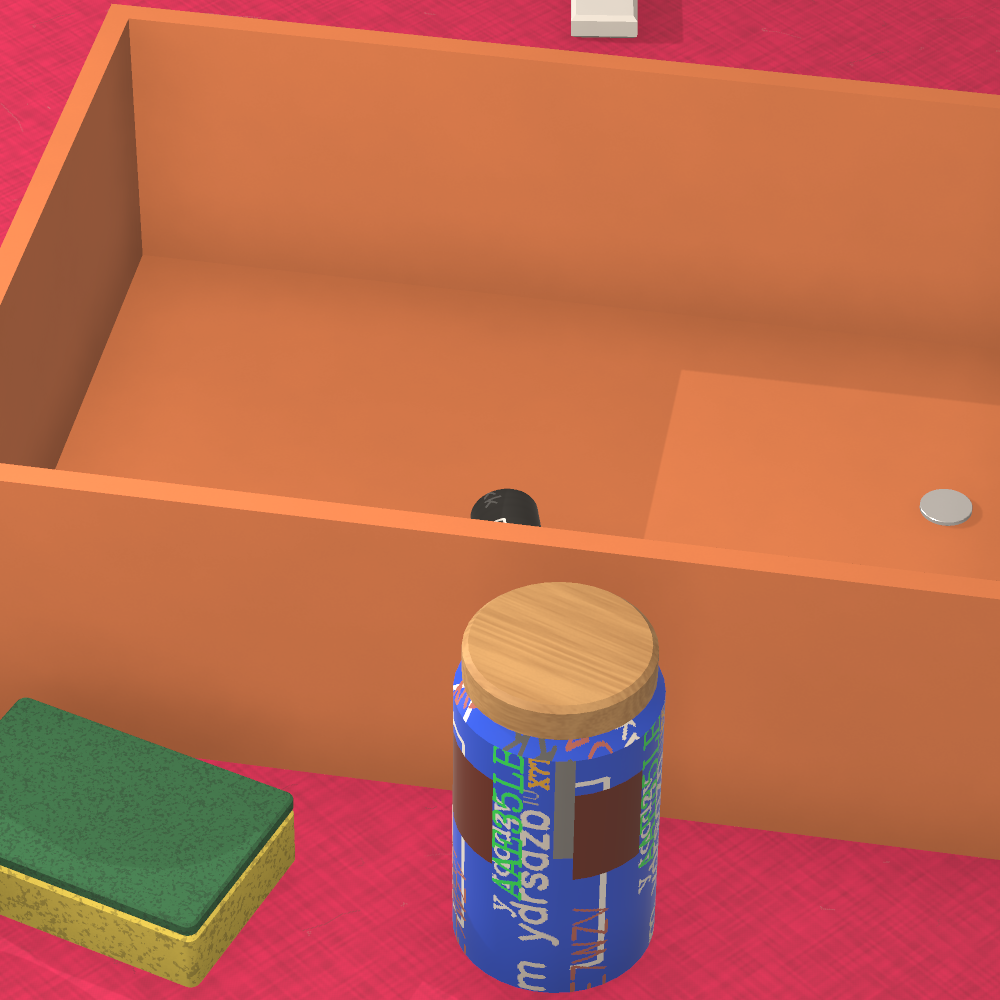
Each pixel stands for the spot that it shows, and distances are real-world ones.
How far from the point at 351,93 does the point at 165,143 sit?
0.279 ft

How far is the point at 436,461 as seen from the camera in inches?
61.26

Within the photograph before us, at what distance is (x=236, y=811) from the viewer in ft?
4.47

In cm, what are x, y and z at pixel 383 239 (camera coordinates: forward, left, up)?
(163.3, 4.8, 10.7)

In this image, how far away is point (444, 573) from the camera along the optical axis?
1.35m

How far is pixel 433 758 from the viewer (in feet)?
4.62

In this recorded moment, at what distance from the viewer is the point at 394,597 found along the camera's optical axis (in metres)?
1.36

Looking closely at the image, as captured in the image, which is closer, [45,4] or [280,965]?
[280,965]

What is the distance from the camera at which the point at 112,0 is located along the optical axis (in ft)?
5.96

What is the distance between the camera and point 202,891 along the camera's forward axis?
4.374 ft

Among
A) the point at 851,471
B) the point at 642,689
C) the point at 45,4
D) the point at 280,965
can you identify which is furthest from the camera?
the point at 45,4

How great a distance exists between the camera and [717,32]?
5.904ft

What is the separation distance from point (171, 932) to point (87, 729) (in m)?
0.10

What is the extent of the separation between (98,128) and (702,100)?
0.780 feet

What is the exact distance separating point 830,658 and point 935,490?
211mm

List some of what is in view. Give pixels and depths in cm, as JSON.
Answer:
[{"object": "coin", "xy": [946, 507], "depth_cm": 153.4}]

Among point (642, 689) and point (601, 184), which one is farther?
point (601, 184)

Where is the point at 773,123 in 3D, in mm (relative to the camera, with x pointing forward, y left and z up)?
(1564, -108, 149)
